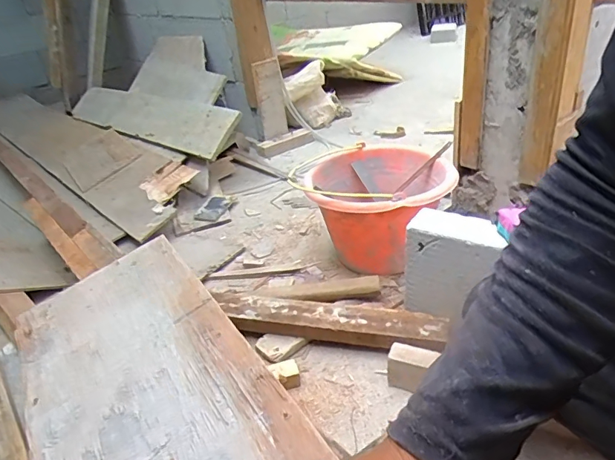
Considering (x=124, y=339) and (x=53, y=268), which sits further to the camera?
(x=53, y=268)

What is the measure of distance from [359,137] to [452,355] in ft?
4.64

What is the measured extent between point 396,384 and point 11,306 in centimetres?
78.1

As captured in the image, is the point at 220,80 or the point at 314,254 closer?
the point at 314,254

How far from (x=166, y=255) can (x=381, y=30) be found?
1.73 metres

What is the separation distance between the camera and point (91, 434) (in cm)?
49.4

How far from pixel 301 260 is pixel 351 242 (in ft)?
0.55

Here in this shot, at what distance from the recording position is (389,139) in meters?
1.56

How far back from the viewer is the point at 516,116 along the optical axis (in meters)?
0.86

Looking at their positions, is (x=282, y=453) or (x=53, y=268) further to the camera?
(x=53, y=268)

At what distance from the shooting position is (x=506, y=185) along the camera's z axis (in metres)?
0.95

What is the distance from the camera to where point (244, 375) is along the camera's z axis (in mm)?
498

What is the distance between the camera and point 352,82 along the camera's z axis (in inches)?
74.46

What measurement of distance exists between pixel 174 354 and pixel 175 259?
0.19 meters

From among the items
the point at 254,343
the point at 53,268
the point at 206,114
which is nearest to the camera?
the point at 254,343

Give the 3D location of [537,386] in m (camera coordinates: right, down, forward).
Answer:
(0.122, 0.084, 0.249)

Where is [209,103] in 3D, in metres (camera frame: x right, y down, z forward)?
(-0.305, -0.393, 1.452)

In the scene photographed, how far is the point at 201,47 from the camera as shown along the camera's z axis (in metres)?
1.67

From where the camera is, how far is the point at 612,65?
269 mm

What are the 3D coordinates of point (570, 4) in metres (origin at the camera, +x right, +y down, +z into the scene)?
(0.402, -0.344, 0.715)

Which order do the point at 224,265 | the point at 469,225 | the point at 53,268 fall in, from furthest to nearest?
the point at 53,268, the point at 224,265, the point at 469,225

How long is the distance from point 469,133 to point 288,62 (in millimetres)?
1051

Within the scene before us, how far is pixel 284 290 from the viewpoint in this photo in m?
0.92
